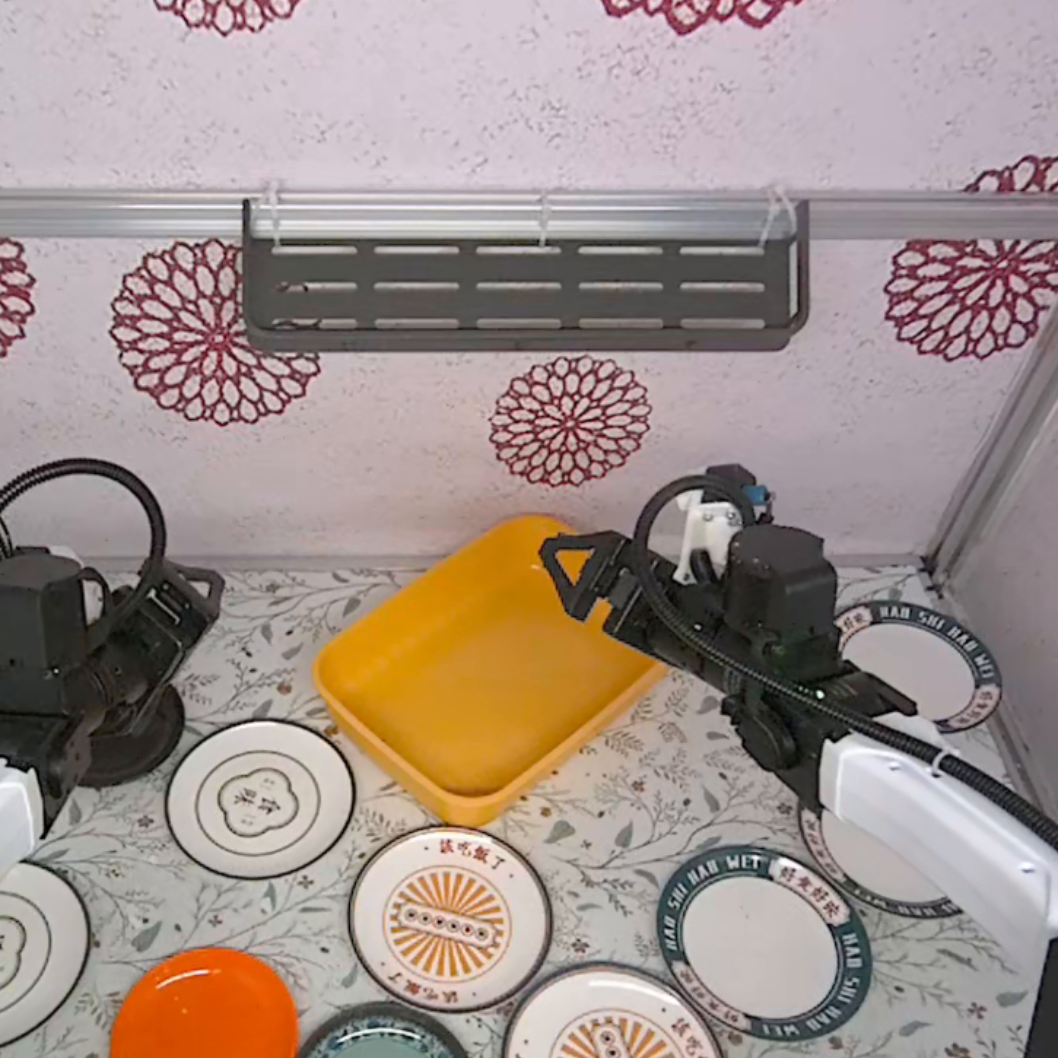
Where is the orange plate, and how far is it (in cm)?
(207, 1039), 87.5 cm
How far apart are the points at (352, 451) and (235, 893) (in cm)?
49.3
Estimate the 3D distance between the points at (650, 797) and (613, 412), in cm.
40.7
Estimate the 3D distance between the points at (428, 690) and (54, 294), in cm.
52.5
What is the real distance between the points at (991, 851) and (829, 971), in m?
0.443
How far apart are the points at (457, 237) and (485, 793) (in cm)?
48.9
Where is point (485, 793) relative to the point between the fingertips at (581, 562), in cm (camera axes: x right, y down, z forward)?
-6.7, 19.5, 10.3
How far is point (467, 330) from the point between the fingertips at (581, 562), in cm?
25.1
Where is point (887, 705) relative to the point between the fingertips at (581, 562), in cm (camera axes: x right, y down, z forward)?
14.0, 10.6, -22.4
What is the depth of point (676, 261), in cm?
96.3
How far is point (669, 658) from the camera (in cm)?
77.3
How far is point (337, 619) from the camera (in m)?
1.194
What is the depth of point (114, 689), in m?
0.739
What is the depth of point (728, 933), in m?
0.962
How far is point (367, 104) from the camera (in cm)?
89.9
